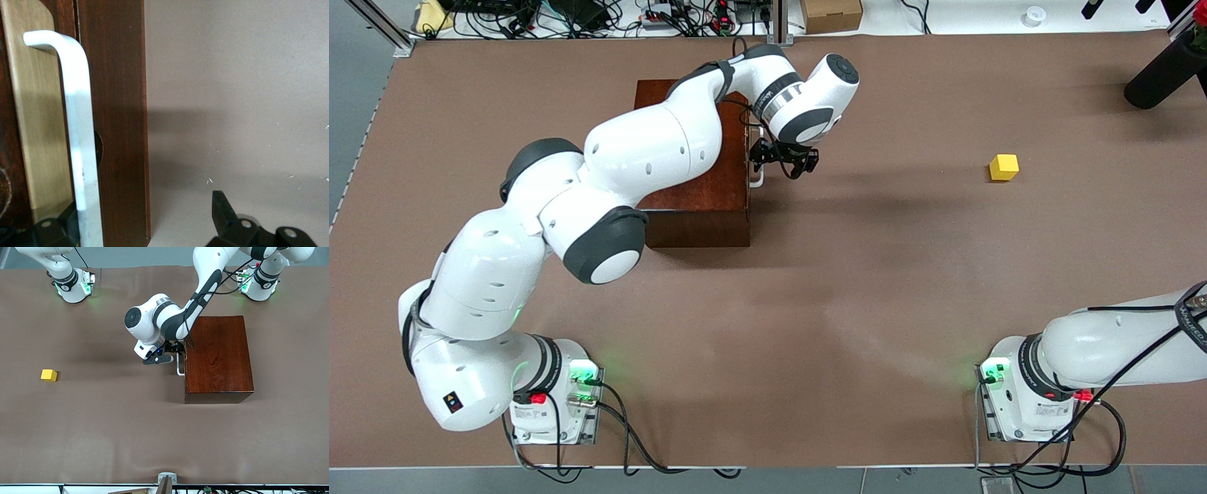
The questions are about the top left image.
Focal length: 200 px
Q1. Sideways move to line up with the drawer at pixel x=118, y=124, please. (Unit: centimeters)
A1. 3.8 left

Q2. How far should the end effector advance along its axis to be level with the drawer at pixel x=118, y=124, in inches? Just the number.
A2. 1.6

